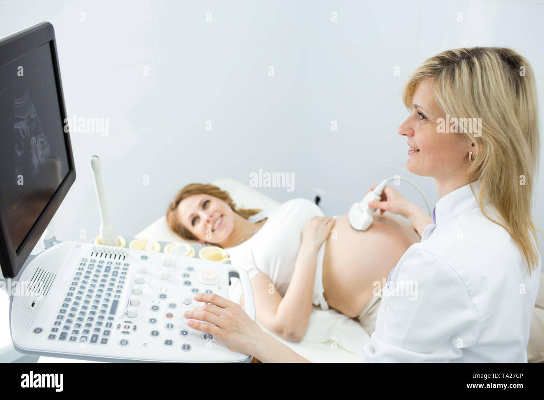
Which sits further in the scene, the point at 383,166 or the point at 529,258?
the point at 383,166

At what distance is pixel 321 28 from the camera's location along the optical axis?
2244 mm

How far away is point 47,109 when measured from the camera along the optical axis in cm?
93

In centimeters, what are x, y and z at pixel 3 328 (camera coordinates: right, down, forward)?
(-63, 30, 101)

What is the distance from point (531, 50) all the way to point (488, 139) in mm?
876

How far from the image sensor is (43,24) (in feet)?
2.90

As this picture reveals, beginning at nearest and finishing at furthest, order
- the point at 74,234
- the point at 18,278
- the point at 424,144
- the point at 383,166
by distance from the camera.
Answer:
the point at 18,278 → the point at 424,144 → the point at 74,234 → the point at 383,166

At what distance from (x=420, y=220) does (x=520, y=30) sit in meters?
0.77

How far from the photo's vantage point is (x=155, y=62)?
1.85 meters

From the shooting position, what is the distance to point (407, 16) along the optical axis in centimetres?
185

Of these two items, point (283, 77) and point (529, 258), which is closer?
point (529, 258)

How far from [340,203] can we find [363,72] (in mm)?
749

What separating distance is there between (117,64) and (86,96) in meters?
0.18

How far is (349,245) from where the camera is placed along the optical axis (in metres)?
1.54

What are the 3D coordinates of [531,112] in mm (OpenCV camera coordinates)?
(576, -195, 943)

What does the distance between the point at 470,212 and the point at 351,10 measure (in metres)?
1.49

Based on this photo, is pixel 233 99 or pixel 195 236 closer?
pixel 195 236

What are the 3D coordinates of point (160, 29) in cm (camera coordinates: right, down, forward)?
(-48, -73, 182)

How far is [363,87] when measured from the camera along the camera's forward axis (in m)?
2.13

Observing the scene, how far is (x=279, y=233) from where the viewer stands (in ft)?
5.22

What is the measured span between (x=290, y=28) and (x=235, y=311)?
1837 millimetres

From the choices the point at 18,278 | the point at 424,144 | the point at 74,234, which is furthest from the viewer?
the point at 74,234
